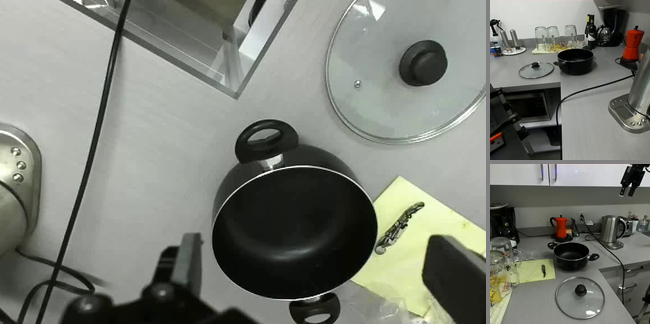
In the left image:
the pot seen at (291, 229) - width:
26 centimeters
sensor-to-pot seen at (291, 229) distance:
71 centimeters
